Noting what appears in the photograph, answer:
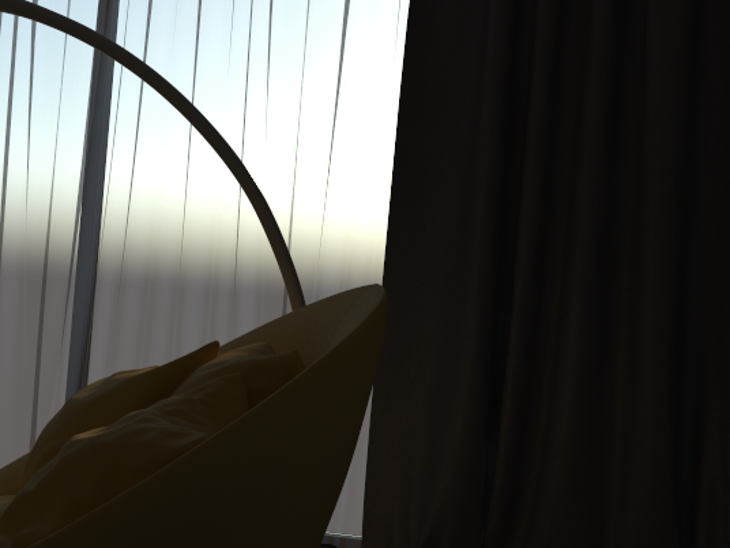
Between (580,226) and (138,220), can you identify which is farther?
(138,220)

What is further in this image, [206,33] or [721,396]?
[206,33]

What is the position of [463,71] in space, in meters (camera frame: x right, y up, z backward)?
(0.35, 0.72, -4.27)

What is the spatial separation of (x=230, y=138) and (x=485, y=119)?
4.13 feet

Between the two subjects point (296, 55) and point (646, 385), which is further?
point (296, 55)

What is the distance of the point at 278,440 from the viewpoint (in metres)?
2.16

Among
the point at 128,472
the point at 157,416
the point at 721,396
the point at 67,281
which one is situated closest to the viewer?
the point at 128,472

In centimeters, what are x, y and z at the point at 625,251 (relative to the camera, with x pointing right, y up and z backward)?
(90, 8, -408)

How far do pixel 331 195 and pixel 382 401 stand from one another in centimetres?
91

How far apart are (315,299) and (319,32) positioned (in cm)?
106

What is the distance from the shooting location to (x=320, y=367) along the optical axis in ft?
7.34

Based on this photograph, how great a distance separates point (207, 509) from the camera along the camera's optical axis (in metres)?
2.08

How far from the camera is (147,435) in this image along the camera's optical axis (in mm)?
2210

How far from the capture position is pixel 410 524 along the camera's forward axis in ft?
13.8

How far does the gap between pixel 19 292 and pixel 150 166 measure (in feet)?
2.63

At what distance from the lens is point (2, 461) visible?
17.3 feet

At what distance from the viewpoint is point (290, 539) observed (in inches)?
90.0

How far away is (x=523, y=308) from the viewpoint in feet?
13.4

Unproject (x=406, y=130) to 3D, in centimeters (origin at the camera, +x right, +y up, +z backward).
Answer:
(15, 51, -428)

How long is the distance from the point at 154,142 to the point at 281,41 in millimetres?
681

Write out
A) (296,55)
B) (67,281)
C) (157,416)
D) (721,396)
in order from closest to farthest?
(157,416)
(721,396)
(296,55)
(67,281)

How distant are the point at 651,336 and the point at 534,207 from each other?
1.97 ft

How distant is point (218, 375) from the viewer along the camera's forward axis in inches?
103
